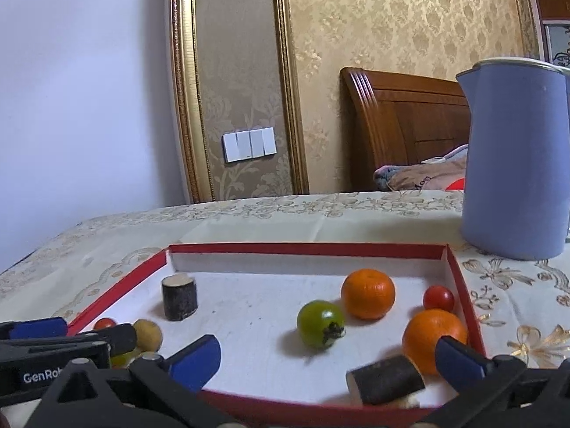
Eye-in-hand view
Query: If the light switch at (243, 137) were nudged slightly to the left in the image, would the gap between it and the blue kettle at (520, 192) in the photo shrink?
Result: No
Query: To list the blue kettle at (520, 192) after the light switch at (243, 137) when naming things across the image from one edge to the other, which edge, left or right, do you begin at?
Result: Left
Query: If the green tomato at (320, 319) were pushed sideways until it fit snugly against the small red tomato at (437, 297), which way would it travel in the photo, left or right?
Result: Right
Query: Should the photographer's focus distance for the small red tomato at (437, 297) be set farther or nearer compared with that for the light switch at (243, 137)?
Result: Nearer
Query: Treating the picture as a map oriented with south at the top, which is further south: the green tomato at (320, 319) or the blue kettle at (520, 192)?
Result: The blue kettle
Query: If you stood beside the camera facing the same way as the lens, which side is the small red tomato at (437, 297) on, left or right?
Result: Right
